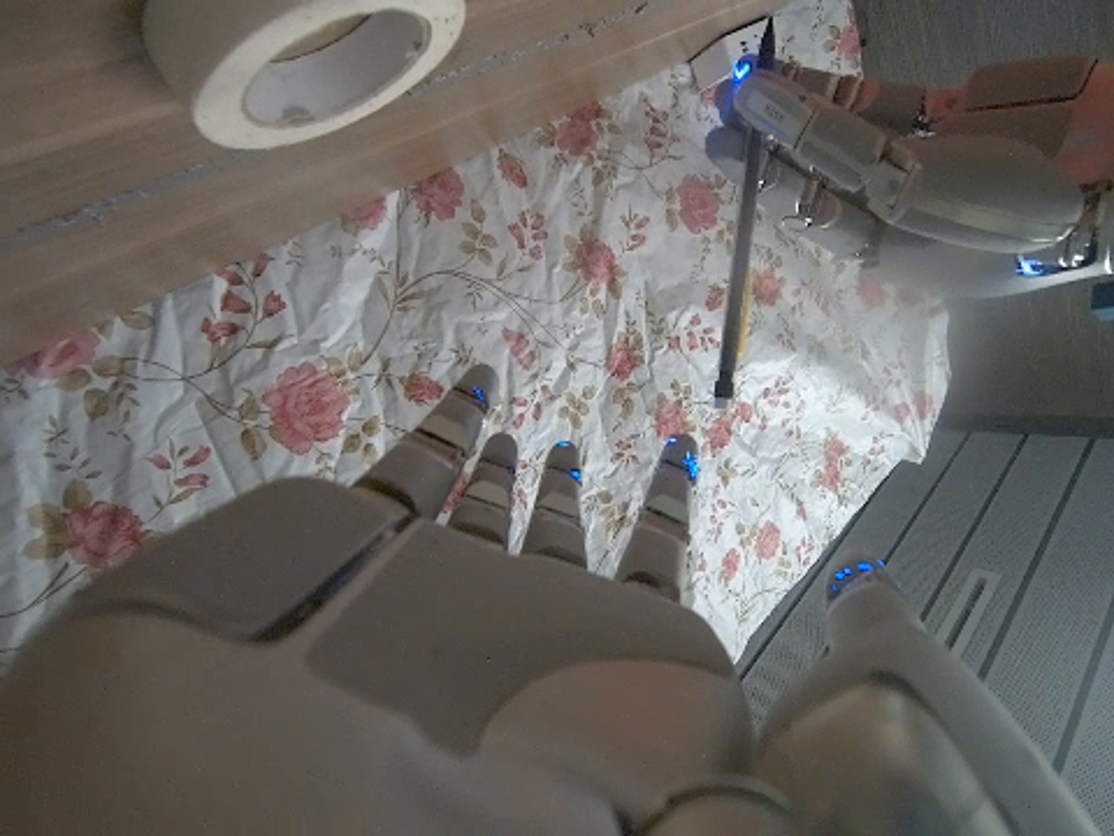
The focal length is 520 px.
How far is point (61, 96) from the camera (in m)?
0.180
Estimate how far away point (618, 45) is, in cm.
50.4
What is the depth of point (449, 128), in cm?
46.3
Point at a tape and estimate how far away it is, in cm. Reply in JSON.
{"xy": [316, 54], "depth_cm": 23.4}
